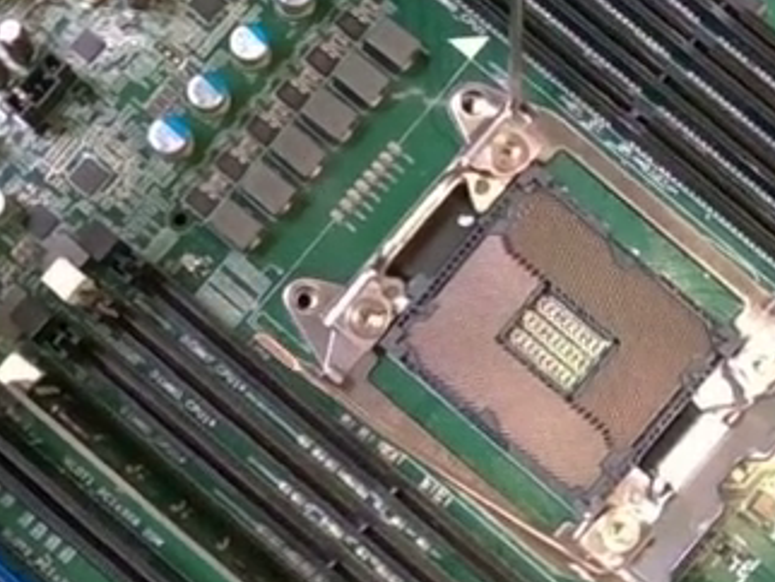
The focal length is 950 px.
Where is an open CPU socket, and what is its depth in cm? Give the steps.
Location: (583, 347)
Opposite edges: (450, 474), (665, 206)
Span in the image = sqrt((665 - 450)^2 + (474 - 206)^2) = 344 px
True span: about 7.5 cm
Depth = focal length * true span / span in the image = 950 * 7.5 / 344 = 20.7 cm
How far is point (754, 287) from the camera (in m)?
0.204
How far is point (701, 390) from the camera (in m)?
0.203
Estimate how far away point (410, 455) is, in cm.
20.5
